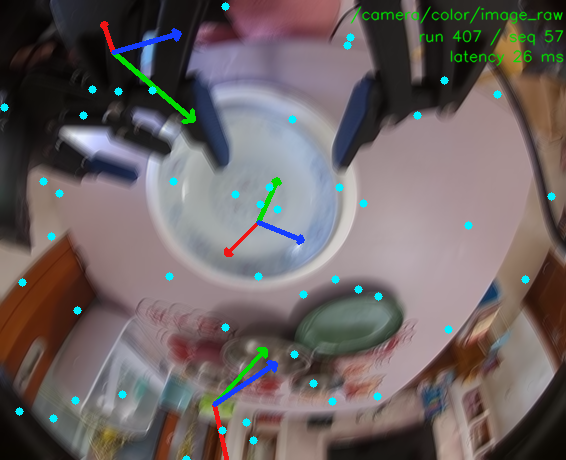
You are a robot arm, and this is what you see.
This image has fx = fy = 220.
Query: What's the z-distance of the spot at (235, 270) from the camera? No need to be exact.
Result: roughly 25 centimeters
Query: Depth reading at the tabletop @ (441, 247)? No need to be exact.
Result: roughly 25 centimeters
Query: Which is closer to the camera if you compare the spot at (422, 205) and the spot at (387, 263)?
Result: the spot at (422, 205)
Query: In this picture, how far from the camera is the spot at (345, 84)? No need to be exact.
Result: roughly 17 centimeters
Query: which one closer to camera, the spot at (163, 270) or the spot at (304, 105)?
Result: the spot at (304, 105)
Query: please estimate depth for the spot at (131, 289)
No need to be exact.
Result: roughly 33 centimeters
